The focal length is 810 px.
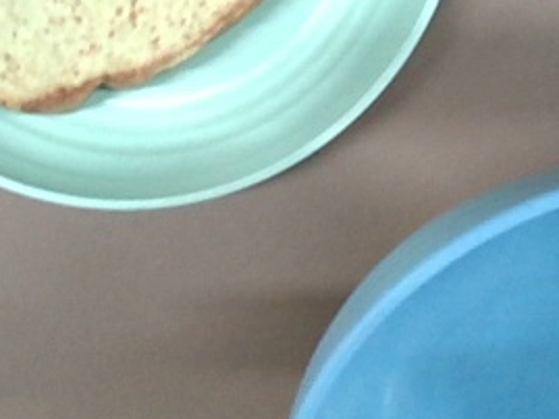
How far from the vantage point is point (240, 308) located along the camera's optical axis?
277mm

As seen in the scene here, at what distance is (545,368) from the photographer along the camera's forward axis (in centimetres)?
18.4

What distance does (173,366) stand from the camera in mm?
283

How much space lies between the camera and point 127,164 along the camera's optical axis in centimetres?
25.7

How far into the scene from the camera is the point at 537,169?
26.3cm

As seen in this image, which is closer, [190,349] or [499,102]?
[499,102]

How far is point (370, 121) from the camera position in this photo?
10.34 inches

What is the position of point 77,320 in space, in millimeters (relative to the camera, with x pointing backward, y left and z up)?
(-281, 69, -38)

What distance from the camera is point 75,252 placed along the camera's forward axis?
0.276 metres

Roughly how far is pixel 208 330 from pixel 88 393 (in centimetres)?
4.9

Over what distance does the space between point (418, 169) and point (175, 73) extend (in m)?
0.084

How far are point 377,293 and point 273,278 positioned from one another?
5.62 inches

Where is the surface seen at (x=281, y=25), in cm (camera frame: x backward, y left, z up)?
(-25.3, -0.1, 5.7)

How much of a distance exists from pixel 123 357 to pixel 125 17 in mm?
117

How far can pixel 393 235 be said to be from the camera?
26.9cm

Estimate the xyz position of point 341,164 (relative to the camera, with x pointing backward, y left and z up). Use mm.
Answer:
(-266, -21, 15)

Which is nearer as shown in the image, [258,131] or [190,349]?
[258,131]

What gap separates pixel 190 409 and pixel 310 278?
64 mm

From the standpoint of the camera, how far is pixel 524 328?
0.181 meters
